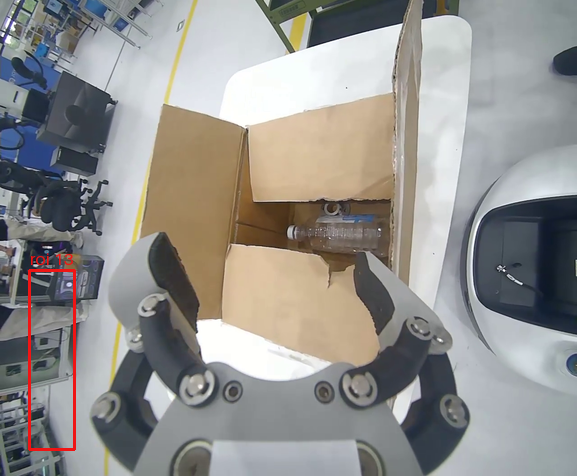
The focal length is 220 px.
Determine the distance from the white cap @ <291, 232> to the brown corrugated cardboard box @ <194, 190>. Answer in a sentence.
The white cap @ <291, 232> and the brown corrugated cardboard box @ <194, 190> are 7.5 in apart.
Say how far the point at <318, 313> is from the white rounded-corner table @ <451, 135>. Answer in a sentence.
The vector from the point at <318, 313> to the white rounded-corner table @ <451, 135> has a length of 13.9 in.
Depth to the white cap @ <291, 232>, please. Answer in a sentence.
In camera coordinates, the white cap @ <291, 232> has a depth of 16.4 in.
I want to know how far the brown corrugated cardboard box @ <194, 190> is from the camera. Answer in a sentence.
Along the camera's viewing axis, the brown corrugated cardboard box @ <194, 190> is 12.3 in out.
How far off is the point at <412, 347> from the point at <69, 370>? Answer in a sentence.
From the point at <69, 370> to the point at <412, 347> it is 153.3 in.
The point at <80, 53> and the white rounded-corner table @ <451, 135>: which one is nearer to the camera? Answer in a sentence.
Looking at the point at <80, 53> and the white rounded-corner table @ <451, 135>, the camera sits closer to the white rounded-corner table @ <451, 135>.
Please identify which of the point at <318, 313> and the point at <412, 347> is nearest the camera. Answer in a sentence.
Measured from the camera, the closer of the point at <318, 313> and the point at <412, 347> is the point at <412, 347>.
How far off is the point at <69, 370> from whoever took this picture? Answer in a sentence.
The point at <69, 370> has a depth from the camera of 95.7 in.
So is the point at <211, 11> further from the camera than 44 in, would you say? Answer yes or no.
Yes
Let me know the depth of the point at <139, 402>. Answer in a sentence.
From the lens, the point at <139, 402> is about 2.7 in away.
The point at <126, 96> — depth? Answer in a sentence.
In camera coordinates, the point at <126, 96> has a depth of 102.1 in.
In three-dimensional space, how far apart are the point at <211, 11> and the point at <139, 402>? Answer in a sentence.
From the point at <211, 11> to the point at <139, 402> it is 115.8 in.
